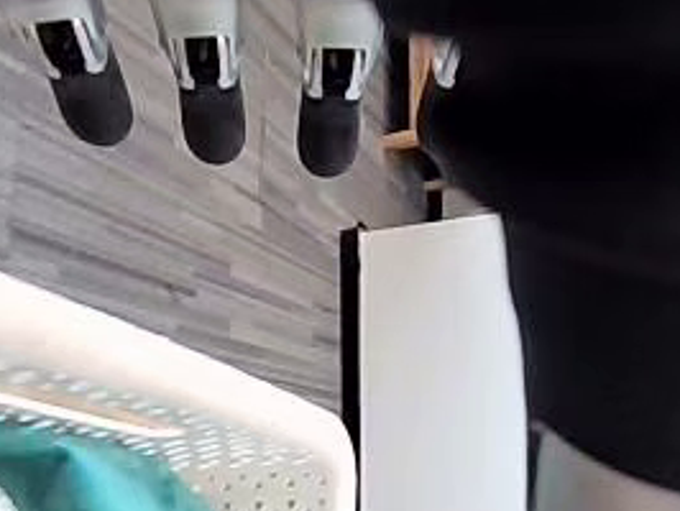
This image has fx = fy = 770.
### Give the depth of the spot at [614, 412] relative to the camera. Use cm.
7.0 centimetres

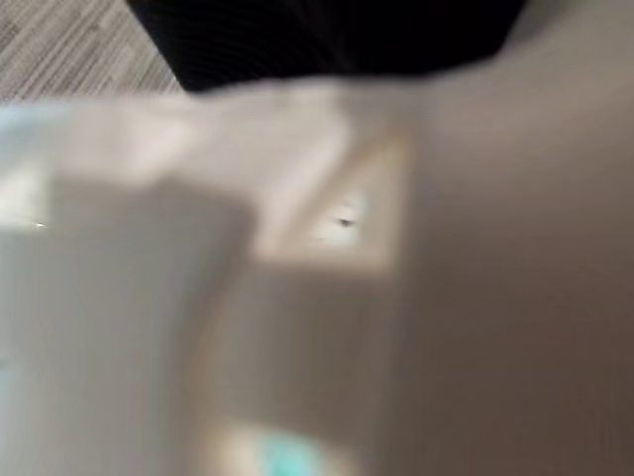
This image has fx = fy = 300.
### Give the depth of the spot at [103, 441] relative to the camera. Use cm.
12.4 centimetres

